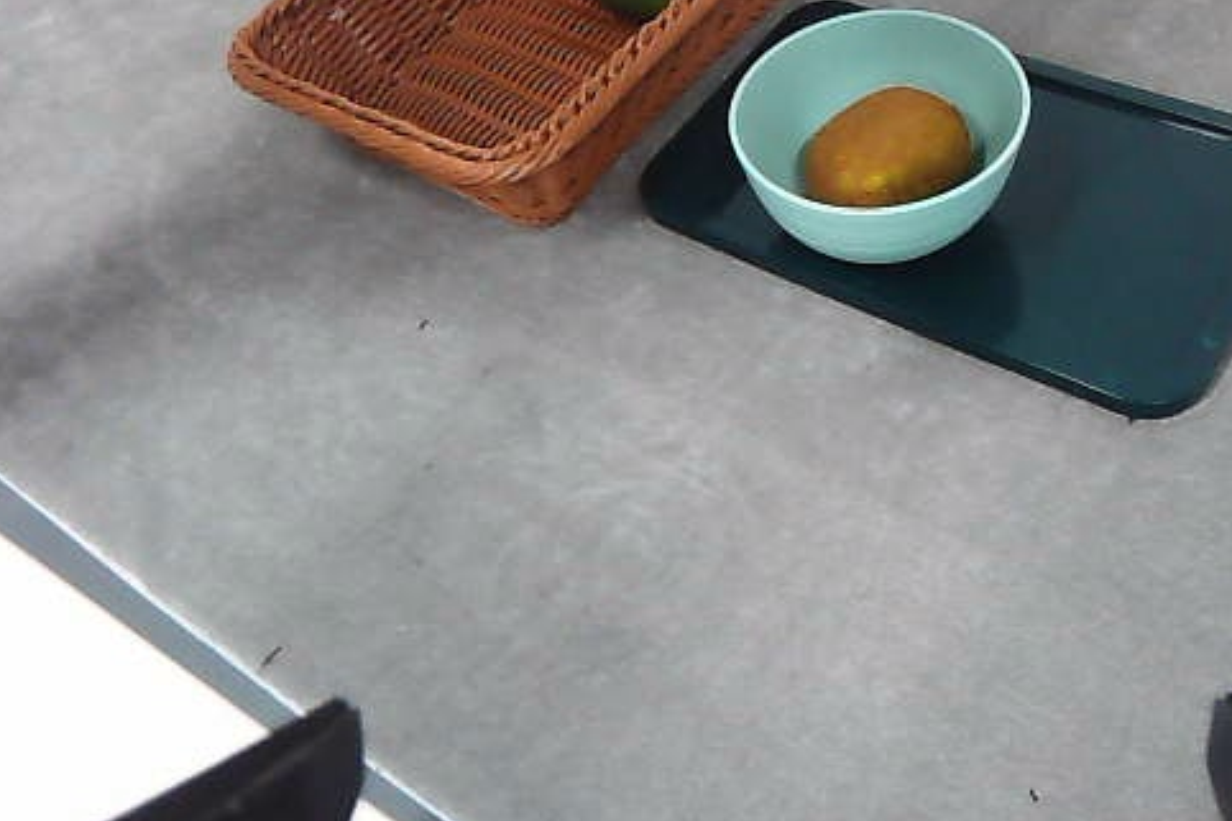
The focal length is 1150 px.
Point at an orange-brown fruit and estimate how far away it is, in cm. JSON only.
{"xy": [888, 147], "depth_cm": 46.3}
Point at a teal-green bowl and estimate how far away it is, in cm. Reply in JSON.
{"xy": [778, 113], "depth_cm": 49.2}
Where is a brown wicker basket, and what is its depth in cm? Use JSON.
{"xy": [458, 52], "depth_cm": 59.1}
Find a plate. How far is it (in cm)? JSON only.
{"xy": [1148, 231], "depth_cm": 47.8}
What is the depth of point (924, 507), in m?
0.423
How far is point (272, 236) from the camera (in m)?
0.546
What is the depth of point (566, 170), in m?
0.498
